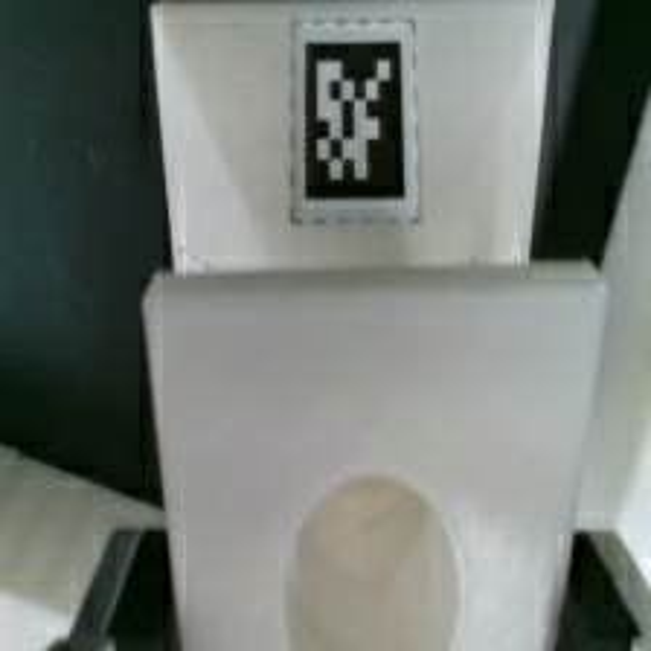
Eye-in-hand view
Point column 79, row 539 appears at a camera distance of 0.12 metres.
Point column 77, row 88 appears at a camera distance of 0.11 metres.
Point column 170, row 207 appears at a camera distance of 0.12 metres.
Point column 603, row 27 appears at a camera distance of 0.11 metres.
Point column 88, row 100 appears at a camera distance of 0.11 metres.
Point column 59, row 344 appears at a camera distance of 0.13 metres.
